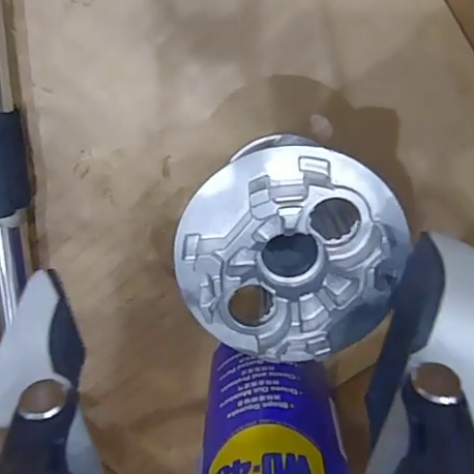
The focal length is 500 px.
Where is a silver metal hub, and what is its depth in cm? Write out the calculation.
Position in the image: (292, 247)
Edge pixels: (248, 350), (331, 149)
Size in the image = √((331 − 248)² + (350 − 149)²) = 217 px
Physical size ≈ 5.5 cm
Depth = focal length × physical size / size in the image = 500 × 5.5 / 217 = 12.7 cm
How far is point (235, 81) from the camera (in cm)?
15.9
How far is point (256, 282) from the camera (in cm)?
12.3
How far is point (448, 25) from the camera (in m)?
0.151
